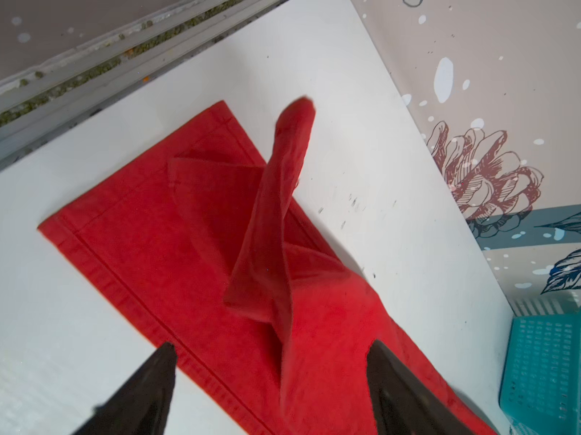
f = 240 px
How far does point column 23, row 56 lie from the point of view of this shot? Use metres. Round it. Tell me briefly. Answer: Point column 23, row 56 is at a depth of 0.18 metres.
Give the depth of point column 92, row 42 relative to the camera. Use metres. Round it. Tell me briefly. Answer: Point column 92, row 42 lies at roughly 0.22 metres from the camera.
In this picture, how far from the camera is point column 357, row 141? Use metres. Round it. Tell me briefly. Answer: Point column 357, row 141 sits 0.35 metres from the camera.
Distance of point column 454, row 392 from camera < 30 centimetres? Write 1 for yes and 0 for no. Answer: 0
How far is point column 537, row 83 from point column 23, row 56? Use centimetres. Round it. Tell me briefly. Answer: As the crow flies, point column 537, row 83 to point column 23, row 56 is 59 centimetres.
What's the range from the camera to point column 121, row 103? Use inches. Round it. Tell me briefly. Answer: Point column 121, row 103 appears at a camera distance of 7 inches.
